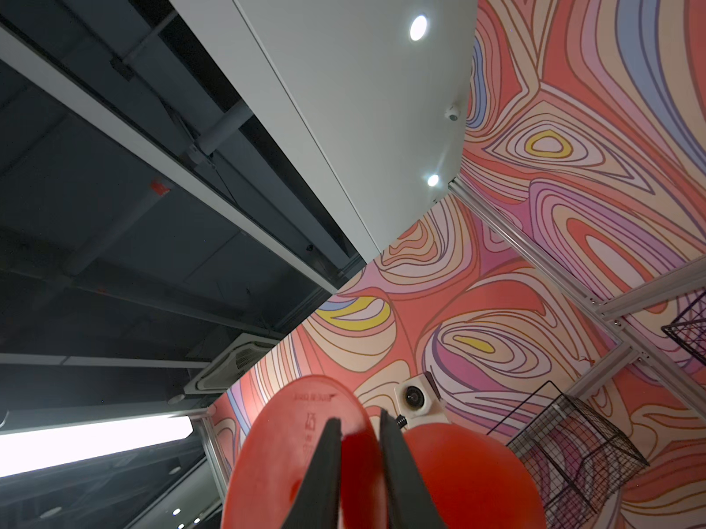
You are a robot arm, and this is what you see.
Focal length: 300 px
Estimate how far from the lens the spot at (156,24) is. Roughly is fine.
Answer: I'd say 149 centimeters.
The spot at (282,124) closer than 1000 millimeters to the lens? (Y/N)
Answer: N.
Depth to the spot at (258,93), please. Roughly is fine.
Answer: That's 158 centimeters.
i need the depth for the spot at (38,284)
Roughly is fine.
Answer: The camera is 175 centimeters from the spot at (38,284).
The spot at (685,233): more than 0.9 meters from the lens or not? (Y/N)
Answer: N.
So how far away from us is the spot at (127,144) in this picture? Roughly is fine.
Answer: It's roughly 131 centimeters from the lens.
